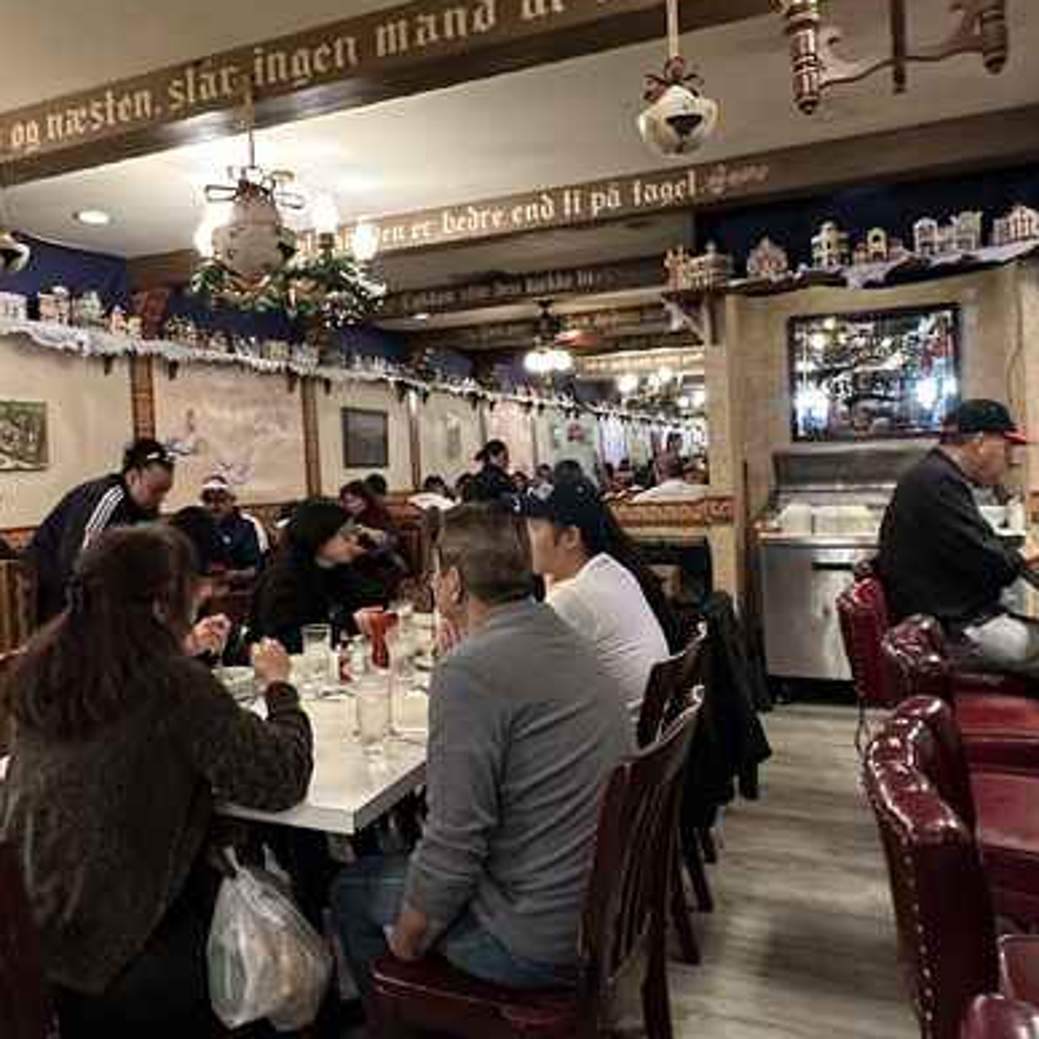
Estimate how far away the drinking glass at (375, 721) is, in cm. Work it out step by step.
Edges: (373, 669), (372, 762)
Physical size ≈ 21.5 cm
Size in pixels = √((373 - 372)² + (762 - 669)²) = 93 px
Focal length ≈ 880 px
Distance = focal length · physical size / size in pixels = 880 · 21.5 / 93 = 203.4 cm
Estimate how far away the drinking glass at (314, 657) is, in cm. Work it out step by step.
Edges: (314, 625), (314, 697)
Physical size ≈ 22.9 cm
Size in pixels = 697 - 625 = 72 px
Distance = focal length · physical size / size in pixels = 880 · 22.9 / 72 = 279.9 cm
